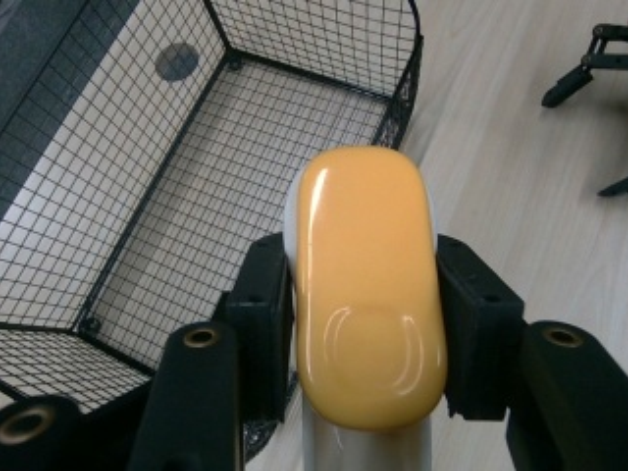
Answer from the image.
- distance from the surface at x=275, y=38 to the surface at x=18, y=309 in mm? No need to be exact. Leave out the unit.
= 368
- distance from the surface at x=550, y=254 to the surface at x=65, y=332 in mm? No need to be exact. Leave out the unit.
= 425
- distance from the surface at x=167, y=26 to the surface at x=140, y=305 in mm? No need to be exact. Leave out the unit.
= 305
- How far does the camera sit from the surface at x=65, y=332 in mm? No need to be exact. Leave out the unit.
= 376
- Depth to the surface at x=550, y=254, please. Measure in mm. No need to be exact. Leave out the unit.
= 354
